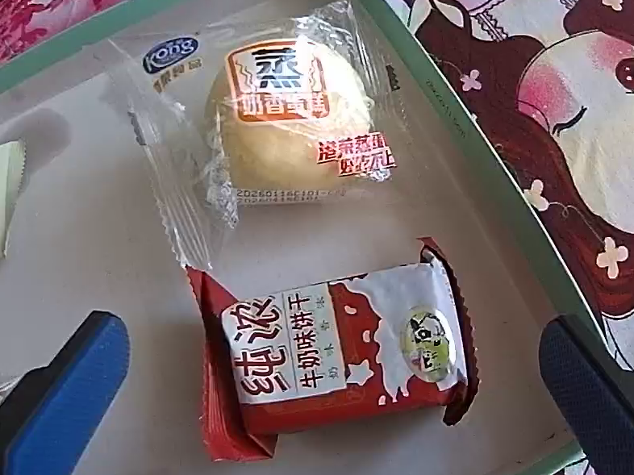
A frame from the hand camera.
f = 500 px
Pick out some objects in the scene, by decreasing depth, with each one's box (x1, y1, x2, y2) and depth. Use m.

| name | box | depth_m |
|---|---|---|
| wrapped round bread | [209, 36, 372, 192] | 0.145 |
| small clear snack packet | [115, 2, 406, 251] | 0.142 |
| red biscuit packet | [187, 240, 478, 460] | 0.126 |

